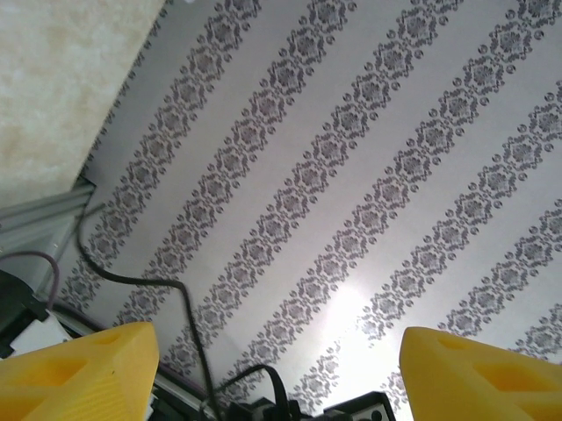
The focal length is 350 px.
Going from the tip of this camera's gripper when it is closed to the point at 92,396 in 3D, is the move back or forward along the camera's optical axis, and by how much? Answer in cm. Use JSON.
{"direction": "back", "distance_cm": 3.0}

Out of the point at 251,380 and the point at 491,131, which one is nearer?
the point at 491,131

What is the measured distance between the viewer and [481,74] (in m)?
0.559

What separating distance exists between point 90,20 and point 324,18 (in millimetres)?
354

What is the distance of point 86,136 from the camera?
1.793ft

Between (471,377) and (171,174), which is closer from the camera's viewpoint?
(471,377)

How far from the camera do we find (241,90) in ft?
1.993

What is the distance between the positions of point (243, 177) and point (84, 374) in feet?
1.920

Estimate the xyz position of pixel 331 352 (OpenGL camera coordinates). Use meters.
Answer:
(0.116, -0.285, -0.708)

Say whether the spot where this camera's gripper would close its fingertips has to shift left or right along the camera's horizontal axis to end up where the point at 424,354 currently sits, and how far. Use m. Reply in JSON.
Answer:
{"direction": "right", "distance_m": 0.034}

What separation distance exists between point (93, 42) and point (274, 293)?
510 millimetres

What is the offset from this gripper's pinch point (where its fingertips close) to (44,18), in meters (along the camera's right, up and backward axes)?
(-0.239, 0.235, -0.259)

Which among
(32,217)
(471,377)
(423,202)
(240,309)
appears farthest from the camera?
(240,309)

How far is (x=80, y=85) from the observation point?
0.460m

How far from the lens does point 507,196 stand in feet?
1.961

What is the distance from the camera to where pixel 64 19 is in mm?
375

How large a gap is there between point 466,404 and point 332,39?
0.608m

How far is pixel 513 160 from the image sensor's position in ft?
1.913

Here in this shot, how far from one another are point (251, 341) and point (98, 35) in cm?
59.9

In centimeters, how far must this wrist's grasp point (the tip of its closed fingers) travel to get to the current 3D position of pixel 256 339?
66.8

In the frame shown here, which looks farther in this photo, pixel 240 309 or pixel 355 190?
pixel 240 309

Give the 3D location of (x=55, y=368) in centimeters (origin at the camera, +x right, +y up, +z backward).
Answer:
(-4.7, -3.3, -7.3)

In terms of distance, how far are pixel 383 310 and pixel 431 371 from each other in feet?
2.107

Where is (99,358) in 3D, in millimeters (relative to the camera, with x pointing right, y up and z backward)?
(-36, -30, -71)

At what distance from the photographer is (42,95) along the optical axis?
412 millimetres

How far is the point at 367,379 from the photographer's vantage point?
71.3cm

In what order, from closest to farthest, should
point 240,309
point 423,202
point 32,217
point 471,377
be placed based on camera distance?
point 471,377
point 32,217
point 423,202
point 240,309
